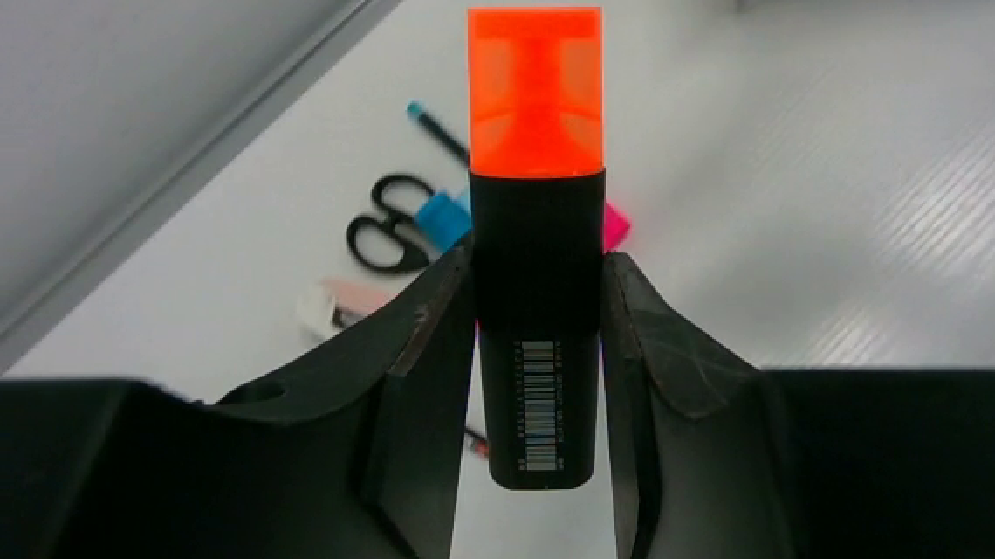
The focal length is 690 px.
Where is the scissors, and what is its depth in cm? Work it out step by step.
Location: (402, 241)
Opposite edges: (388, 273), (391, 175)
Apparent size = √((391 − 388)² + (273 − 175)²) = 98 px
Real size ≈ 6.5 cm
Depth = focal length × real size ÷ apparent size = 690 × 6.5 ÷ 98 = 45.8 cm
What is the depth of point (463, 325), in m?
0.13
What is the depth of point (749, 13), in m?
0.43
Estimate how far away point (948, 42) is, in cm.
39.0
